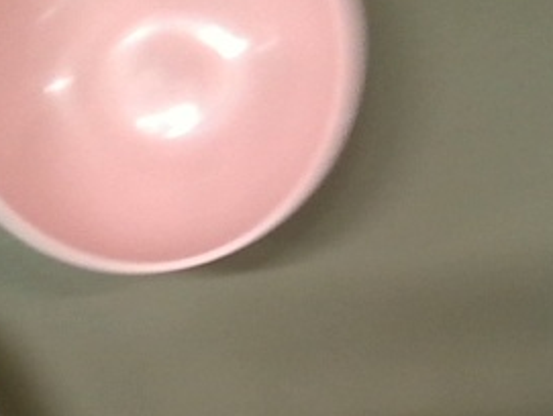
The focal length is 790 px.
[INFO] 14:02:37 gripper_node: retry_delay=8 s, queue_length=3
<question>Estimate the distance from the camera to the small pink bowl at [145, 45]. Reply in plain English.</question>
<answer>29.8 cm or so.</answer>
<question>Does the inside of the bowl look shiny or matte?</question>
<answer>It looks smooth and shiny, with bright reflections.</answer>
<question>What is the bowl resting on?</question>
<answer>A plain greyish-green surface.</answer>
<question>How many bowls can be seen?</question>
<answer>There is one bowl.</answer>
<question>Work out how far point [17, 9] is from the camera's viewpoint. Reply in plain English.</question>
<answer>It's roughly 27.6 cm from the lens.</answer>
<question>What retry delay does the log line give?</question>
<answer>8 s</answer>
